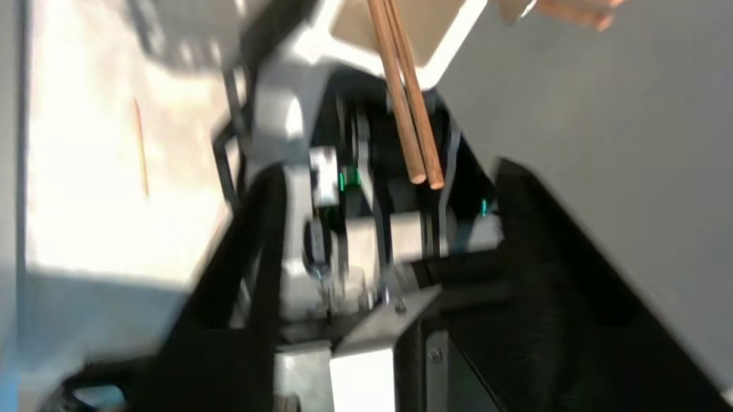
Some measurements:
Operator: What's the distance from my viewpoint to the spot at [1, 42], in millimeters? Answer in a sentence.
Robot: The spot at [1, 42] lies at roughly 641 millimeters from the camera.
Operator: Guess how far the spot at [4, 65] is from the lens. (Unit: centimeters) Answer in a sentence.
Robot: The camera is separated from the spot at [4, 65] by 66.0 centimeters.
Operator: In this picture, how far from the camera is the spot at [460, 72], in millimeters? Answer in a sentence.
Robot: The depth of the spot at [460, 72] is 311 millimeters.
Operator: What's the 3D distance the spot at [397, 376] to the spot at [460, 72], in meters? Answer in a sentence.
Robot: The estimated distance from the spot at [460, 72] to the spot at [397, 376] is 0.246 meters.
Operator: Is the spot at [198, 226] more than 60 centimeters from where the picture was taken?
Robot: Yes.
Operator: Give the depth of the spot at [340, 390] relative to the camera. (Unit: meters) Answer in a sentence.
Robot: The spot at [340, 390] has a depth from the camera of 0.396 meters.
